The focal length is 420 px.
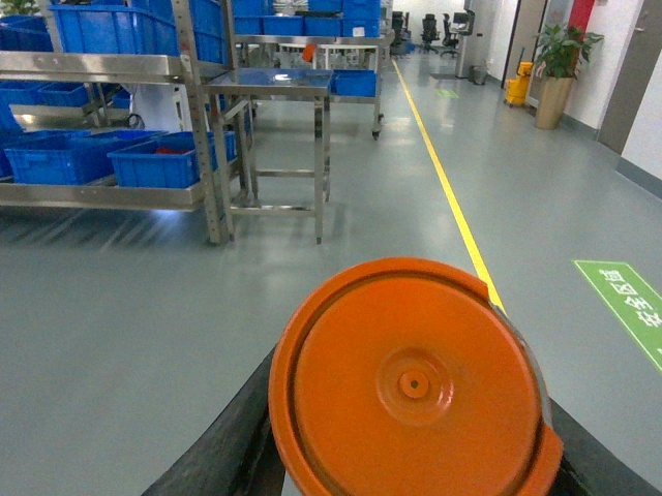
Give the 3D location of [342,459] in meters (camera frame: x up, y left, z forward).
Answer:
(-0.032, -0.001, 0.065)

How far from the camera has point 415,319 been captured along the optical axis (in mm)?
69

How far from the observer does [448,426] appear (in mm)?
66

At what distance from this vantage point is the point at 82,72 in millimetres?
1599

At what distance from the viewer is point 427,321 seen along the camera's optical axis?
6.9cm

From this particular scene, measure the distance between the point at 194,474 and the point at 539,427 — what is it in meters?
0.053

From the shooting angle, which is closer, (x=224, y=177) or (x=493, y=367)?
(x=493, y=367)

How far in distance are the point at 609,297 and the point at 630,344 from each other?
1.066 ft

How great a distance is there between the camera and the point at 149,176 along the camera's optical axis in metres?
1.866

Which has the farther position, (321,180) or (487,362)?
(321,180)

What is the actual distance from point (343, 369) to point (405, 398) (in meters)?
0.011

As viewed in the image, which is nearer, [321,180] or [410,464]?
[410,464]

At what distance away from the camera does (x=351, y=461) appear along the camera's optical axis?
0.213ft

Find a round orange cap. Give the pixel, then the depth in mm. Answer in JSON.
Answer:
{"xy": [414, 382], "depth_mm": 68}

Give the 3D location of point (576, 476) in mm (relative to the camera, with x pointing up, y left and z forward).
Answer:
(-33, -36, 62)

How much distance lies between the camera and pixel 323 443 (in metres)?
0.065

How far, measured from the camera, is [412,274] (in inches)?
2.77

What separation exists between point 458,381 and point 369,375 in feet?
0.048
